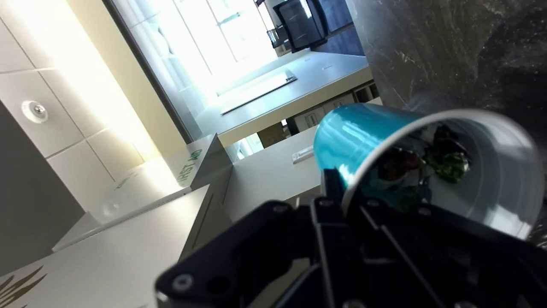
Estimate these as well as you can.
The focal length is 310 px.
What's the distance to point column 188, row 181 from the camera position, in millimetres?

836 millimetres

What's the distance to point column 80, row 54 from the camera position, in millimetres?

2962 millimetres

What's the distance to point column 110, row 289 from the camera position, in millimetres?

509 millimetres

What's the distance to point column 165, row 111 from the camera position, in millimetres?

3142 millimetres

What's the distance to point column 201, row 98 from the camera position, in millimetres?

4710 millimetres

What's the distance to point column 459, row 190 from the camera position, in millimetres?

185 millimetres

